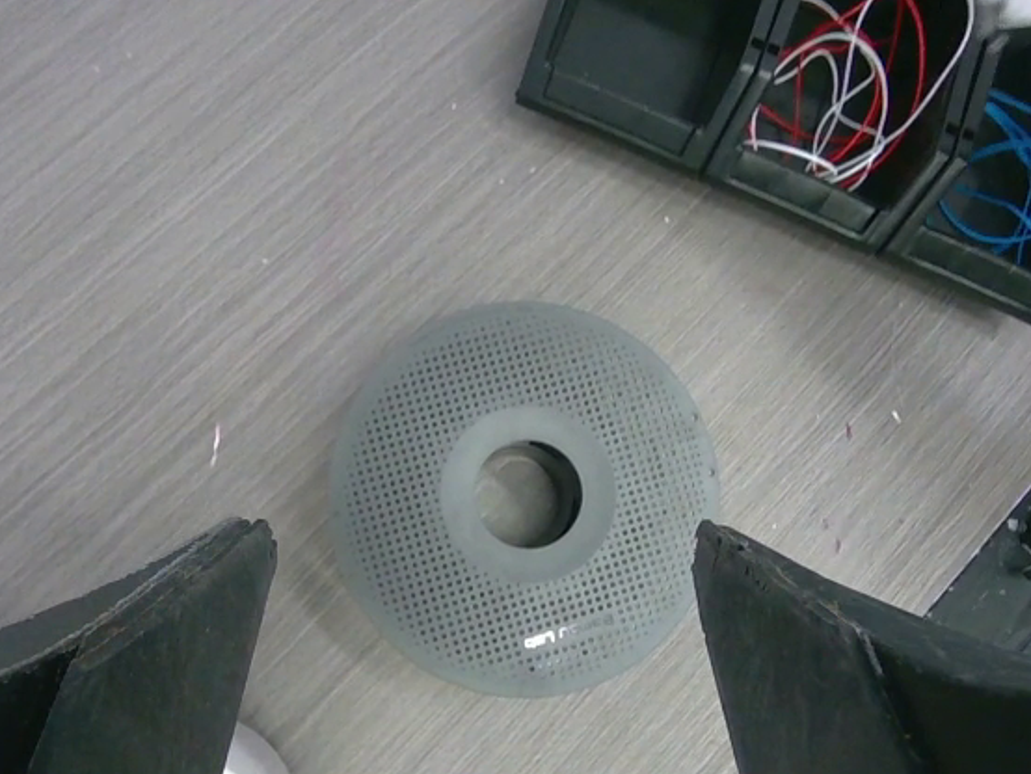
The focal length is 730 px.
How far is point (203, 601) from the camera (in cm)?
11.5
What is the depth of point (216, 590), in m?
0.121
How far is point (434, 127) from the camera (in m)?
0.457
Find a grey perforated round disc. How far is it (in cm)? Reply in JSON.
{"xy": [505, 620], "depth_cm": 35.8}
